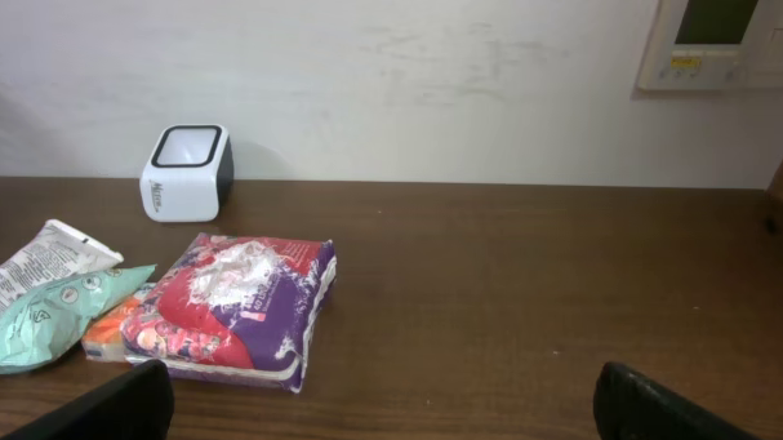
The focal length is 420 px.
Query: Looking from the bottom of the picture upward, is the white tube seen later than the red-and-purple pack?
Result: yes
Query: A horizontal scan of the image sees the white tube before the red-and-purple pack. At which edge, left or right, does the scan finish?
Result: right
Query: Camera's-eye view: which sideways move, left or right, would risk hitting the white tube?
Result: left
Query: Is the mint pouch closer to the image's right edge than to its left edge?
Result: no
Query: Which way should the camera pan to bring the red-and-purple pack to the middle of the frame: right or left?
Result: left
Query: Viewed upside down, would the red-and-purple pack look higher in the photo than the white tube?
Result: yes
